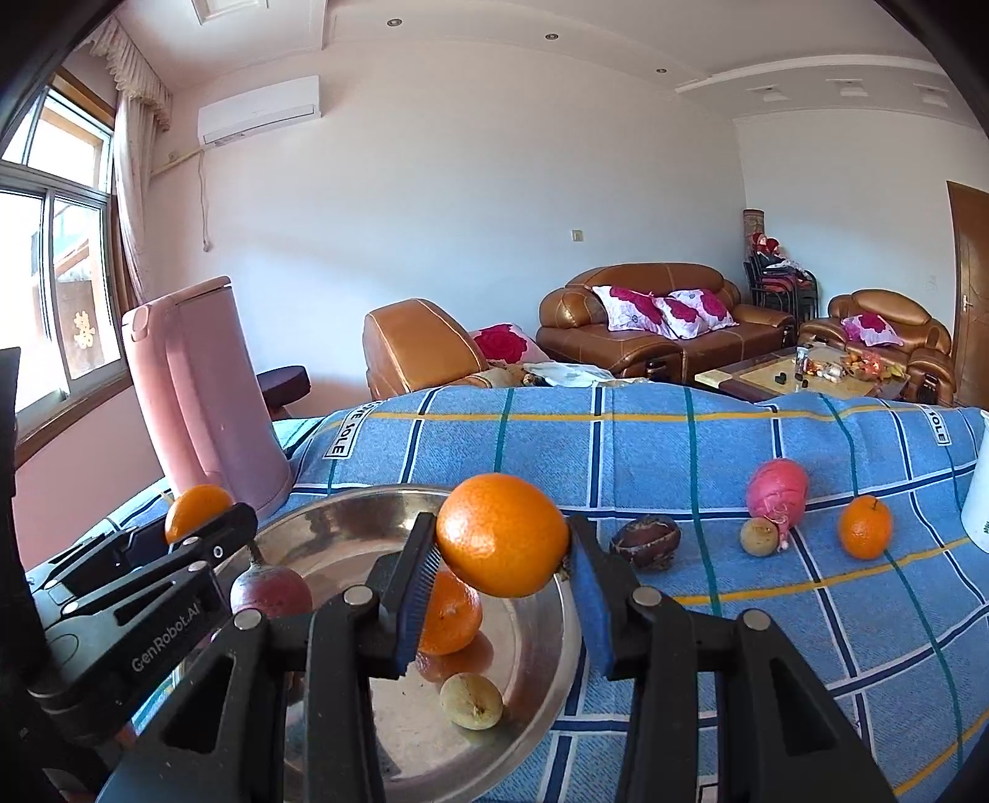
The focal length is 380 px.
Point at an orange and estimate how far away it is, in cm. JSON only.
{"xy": [502, 536], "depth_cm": 9.9}
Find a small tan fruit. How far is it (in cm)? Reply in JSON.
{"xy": [471, 703], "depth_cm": 13.1}
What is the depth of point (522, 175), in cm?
225.4
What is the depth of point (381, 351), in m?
1.376
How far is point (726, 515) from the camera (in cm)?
24.1
